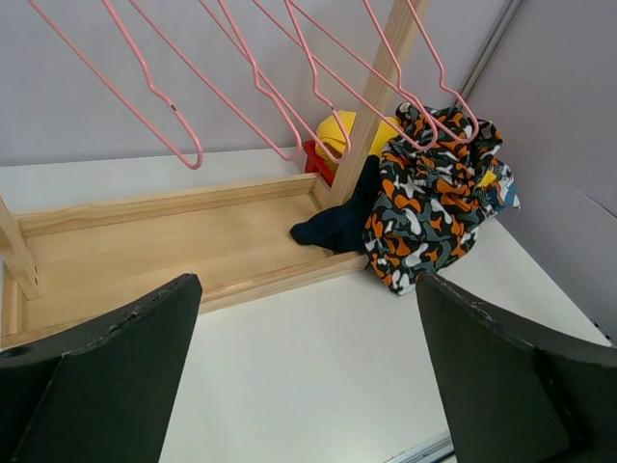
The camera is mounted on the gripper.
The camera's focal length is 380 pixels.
Q1. Which of the surface at (285, 398) and the surface at (180, 64) is at the greater distance from the camera?
A1. the surface at (180, 64)

Q2. Along the viewing direction, how far away is the surface at (263, 316)?
A2. 62.4 centimetres

Q3. Guess how far the surface at (345, 435) is from the lens.
A3. 53.2 centimetres

Q4. What distance separates the surface at (535, 149) from the camera?
A4. 92.9 centimetres

Q5. the camera and the surface at (73, 30) more than 20 centimetres apart?
A5. yes

